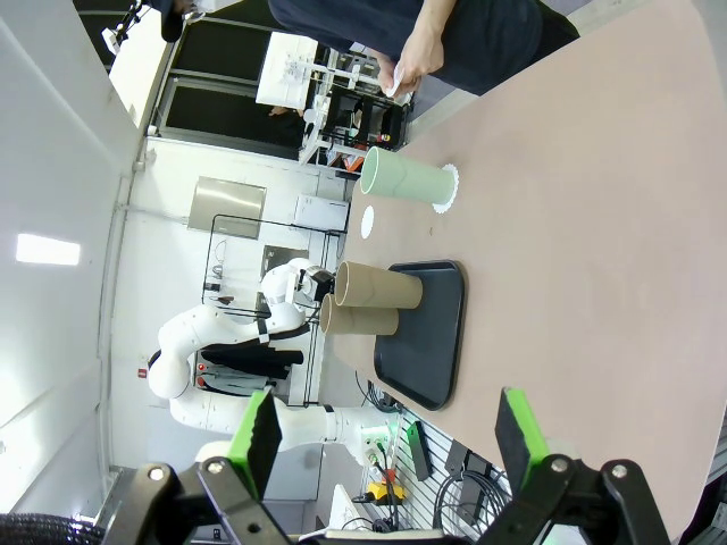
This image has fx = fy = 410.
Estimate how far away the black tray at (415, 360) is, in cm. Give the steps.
Real span ~ 26.7 cm
Opposite edges: (411, 399), (426, 262)
Apparent span = sqrt((426 - 411)**2 + (399 - 262)**2) = 138 px
Depth = focal length * real span / apparent span = 410 * 26.7 / 138 = 79.3 cm
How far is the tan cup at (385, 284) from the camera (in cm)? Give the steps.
Real span ~ 17.0 cm
Opposite edges: (335, 283), (421, 286)
Apparent span = sqrt((421 - 335)**2 + (286 - 283)**2) = 86 px
Depth = focal length * real span / apparent span = 410 * 17.0 / 86 = 81.0 cm
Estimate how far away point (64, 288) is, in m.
2.779
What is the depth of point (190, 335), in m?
1.067
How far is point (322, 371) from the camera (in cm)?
474.6
